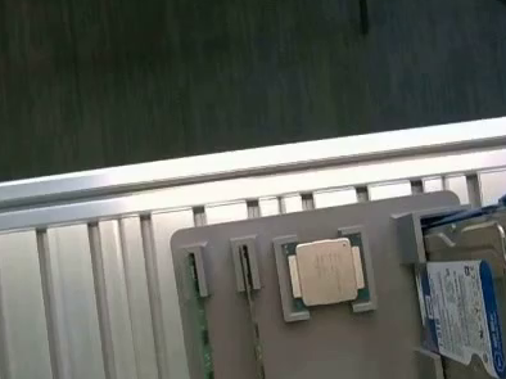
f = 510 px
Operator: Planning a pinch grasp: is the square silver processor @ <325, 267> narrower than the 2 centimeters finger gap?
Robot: no
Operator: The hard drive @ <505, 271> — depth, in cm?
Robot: 23
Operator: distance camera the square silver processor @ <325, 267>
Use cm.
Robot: 35
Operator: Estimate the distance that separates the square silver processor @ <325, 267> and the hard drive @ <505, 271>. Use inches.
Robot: 5
